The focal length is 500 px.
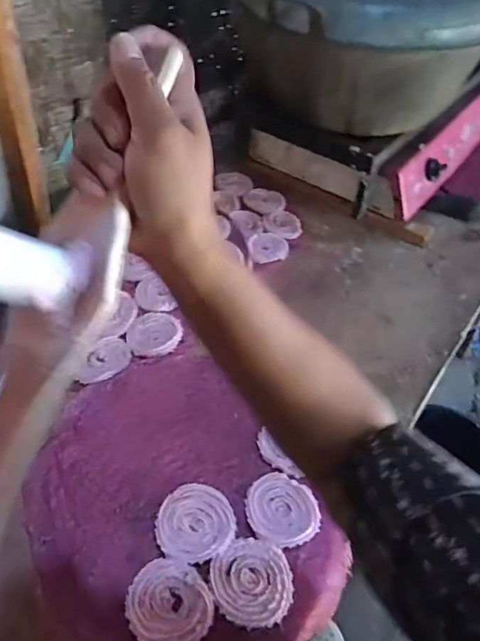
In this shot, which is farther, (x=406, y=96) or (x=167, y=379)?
(x=406, y=96)

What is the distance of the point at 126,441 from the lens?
24.98 inches

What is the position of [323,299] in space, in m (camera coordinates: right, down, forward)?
(0.145, -0.039, 0.867)

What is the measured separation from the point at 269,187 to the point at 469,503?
873mm

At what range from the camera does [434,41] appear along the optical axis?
28.74 inches

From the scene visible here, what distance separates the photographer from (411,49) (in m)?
0.696

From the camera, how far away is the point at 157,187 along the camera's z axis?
25.3 cm

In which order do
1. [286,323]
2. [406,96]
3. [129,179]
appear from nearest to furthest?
[129,179] → [286,323] → [406,96]

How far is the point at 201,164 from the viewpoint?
0.873 feet

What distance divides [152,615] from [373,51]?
759 millimetres

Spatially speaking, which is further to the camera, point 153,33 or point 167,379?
point 167,379

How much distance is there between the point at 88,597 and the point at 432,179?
0.871m

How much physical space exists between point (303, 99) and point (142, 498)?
68.8cm

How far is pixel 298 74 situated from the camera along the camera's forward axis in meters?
0.810

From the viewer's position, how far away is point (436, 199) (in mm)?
1016

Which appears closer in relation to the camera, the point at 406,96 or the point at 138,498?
the point at 138,498

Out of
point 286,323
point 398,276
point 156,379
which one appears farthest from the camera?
point 398,276

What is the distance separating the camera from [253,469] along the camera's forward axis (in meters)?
0.623

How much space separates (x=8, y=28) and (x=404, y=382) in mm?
782

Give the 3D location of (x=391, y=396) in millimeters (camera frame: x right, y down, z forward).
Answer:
(214, 104, 727)

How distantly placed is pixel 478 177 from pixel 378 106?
0.420m

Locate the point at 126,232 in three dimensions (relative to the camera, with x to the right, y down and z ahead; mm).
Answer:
(-61, -48, 263)

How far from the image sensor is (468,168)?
44.14 inches
